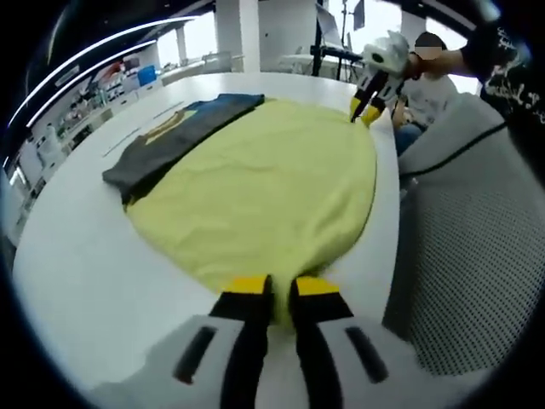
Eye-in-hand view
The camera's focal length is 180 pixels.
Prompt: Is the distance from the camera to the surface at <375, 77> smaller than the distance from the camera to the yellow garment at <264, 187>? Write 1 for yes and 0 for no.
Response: 0

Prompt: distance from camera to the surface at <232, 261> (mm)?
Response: 131 millimeters

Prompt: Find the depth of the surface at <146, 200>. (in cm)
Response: 17.2 centimeters

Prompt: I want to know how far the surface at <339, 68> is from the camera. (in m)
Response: 1.399 meters

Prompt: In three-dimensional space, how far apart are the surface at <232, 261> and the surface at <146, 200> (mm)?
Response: 137 millimeters

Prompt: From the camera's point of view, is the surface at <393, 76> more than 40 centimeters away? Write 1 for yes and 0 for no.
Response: 0

